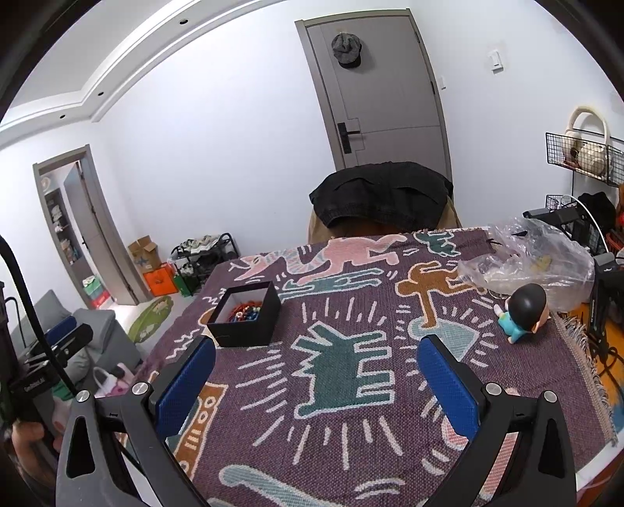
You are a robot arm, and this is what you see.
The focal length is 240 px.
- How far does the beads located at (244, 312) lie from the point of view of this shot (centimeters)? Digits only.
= 42.7
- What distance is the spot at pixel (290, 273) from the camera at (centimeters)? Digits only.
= 59.0
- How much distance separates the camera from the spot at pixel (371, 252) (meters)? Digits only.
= 0.582
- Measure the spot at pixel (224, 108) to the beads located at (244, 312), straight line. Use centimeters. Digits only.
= 179.7
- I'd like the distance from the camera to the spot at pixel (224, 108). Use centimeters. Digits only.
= 147.8
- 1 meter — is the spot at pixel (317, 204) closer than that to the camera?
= yep
